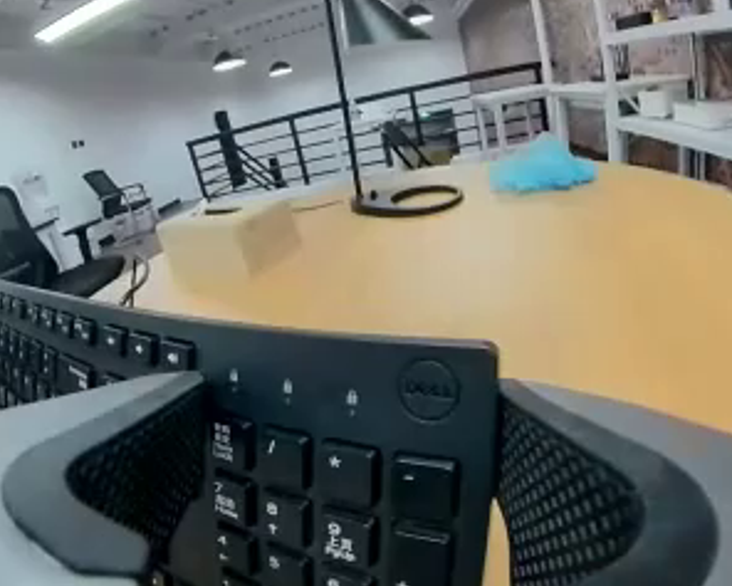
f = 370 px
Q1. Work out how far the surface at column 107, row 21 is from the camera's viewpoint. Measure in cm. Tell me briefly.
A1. 318 centimeters.

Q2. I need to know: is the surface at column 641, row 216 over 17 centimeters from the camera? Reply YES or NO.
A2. YES

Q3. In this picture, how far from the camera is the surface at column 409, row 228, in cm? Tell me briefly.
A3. Close to 55 centimeters.

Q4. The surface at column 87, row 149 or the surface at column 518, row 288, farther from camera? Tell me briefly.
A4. I'd go with the surface at column 87, row 149.

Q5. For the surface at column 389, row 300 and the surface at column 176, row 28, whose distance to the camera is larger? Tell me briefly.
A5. Probably the surface at column 176, row 28.

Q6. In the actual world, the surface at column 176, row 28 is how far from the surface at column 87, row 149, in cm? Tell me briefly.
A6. About 235 centimeters apart.

